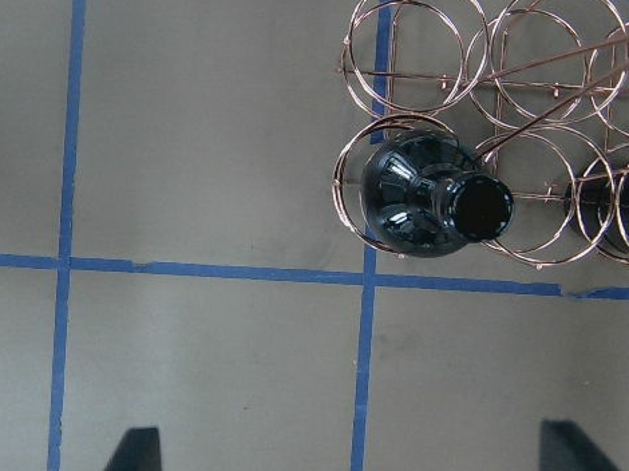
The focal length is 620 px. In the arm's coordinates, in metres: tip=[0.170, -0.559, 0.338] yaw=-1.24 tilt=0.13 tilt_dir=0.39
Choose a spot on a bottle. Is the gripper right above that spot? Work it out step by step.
Bottle: at (432, 202)
Spot straight below the gripper: (320, 295)
Offset right in the picture ≈ 0.044 m
Offset up in the picture ≈ 0.064 m
Picture right, in the arm's axes = (cos(yaw), sin(yaw)) = (cos(-1.24), sin(-1.24)) = (0.325, -0.946)
Picture up, in the arm's axes = (-sin(yaw), cos(yaw)) = (0.946, 0.325)
Move = offset right × picture right + offset up × picture up = 0.044 × (0.325, -0.946) + 0.064 × (0.946, 0.325) = (0.075, -0.021) m
New position = tip + move = (0.170, -0.559) + (0.075, -0.021) = (0.245, -0.580) m
Distance to move = √(0.075² + (-0.021)²) = 0.078 m
Lined up (within 0.02 m)? 0.078 ≥ 0.02, so no
